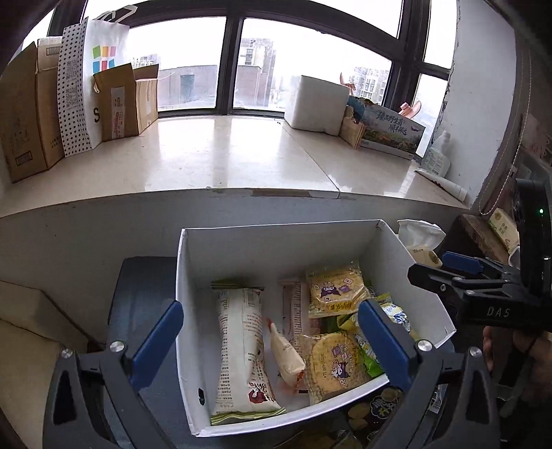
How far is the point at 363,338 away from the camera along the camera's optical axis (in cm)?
23.0

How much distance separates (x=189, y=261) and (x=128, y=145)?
0.372 m

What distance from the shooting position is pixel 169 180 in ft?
0.921

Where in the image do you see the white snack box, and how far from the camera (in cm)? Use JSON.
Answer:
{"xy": [276, 241], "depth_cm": 27.2}

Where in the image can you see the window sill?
(220, 155)

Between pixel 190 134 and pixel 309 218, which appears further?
pixel 190 134

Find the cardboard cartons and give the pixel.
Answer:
(31, 114)

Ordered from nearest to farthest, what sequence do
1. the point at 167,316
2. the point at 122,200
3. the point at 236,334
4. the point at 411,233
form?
1. the point at 167,316
2. the point at 236,334
3. the point at 122,200
4. the point at 411,233

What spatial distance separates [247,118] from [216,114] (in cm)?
12.6

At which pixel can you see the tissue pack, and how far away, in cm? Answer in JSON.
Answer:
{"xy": [419, 238], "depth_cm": 30.2}

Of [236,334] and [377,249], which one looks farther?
[377,249]

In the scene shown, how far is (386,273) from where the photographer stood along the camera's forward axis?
296 millimetres

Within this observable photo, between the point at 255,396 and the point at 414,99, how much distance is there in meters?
1.117

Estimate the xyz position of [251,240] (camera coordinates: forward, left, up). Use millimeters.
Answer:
(261, 26, -2)

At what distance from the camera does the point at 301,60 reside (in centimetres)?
58.7

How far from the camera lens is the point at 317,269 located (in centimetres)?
32.4

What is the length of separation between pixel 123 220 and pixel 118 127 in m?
0.361

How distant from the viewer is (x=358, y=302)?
252 millimetres

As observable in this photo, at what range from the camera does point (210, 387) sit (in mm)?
200

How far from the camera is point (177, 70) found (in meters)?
0.524

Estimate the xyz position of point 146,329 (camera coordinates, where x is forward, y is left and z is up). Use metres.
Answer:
(0.075, 0.055, -0.039)
